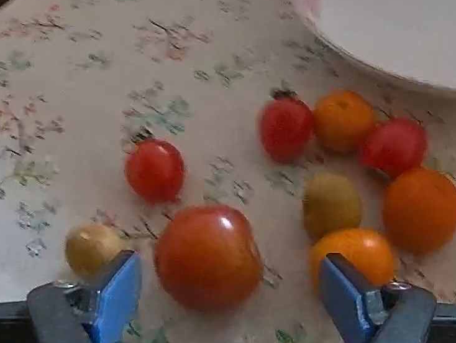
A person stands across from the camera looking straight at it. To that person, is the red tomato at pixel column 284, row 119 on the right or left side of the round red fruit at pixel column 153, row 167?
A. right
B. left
B
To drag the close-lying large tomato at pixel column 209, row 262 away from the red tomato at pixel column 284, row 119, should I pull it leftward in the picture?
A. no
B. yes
B
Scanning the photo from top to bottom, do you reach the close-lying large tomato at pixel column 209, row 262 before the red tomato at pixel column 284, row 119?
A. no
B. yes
A
